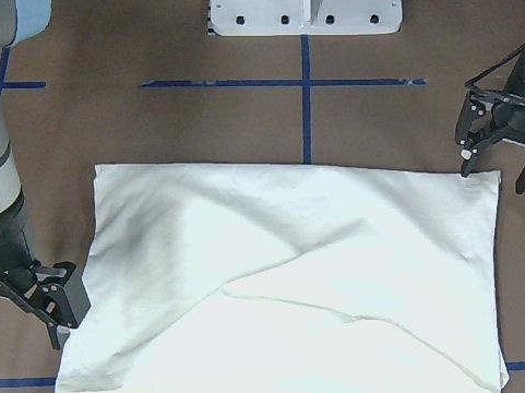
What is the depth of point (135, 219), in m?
0.875
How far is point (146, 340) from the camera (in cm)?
82.5
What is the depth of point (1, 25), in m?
0.626
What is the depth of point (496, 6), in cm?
107.0
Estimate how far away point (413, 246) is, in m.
0.875
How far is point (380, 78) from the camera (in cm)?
101.0
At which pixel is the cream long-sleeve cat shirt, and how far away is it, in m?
(233, 306), 0.831 m
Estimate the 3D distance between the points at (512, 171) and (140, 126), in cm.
47.8
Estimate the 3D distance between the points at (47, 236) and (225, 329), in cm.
25.0
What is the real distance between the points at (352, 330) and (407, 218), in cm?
14.8
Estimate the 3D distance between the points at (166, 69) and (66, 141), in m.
0.165
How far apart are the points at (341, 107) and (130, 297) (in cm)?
36.2
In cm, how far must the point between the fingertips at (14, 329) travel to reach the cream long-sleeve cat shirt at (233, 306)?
22.1
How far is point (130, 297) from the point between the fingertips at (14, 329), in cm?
14.7
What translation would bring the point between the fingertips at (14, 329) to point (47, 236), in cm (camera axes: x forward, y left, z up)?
17.2, 4.1, 9.7
